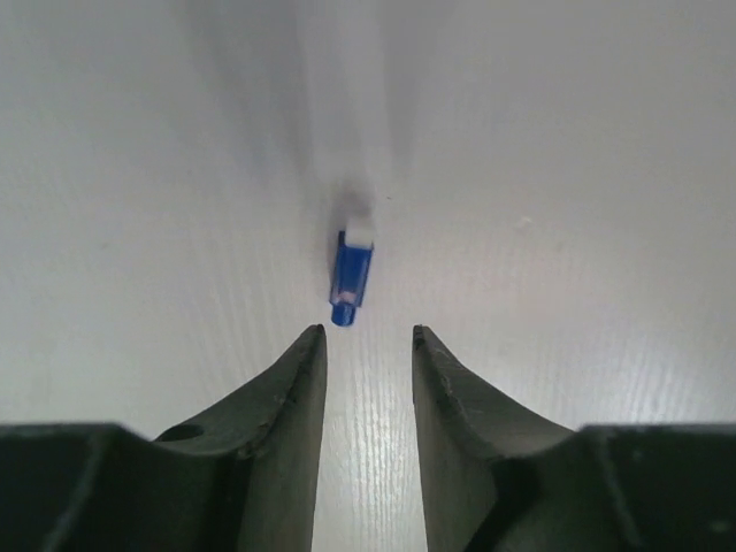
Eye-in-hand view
Work out how far the blue pen cap at [351, 280] is from the camera's viewpoint.
Roughly 17 cm

Checking: how far is the point at [542, 260] from my camera right now?
Roughly 18 cm

checking depth order, the point at [278, 32] or the point at [170, 269] nearer the camera?
The point at [278, 32]

depth check: the point at [545, 189] vs the point at [416, 464], which is farther
The point at [416, 464]

What's the camera depth reading for the point at [53, 177]?
Roughly 16 cm

Distance from the point at [542, 260] to the blue pen cap at [351, 280]?
Roughly 7 cm

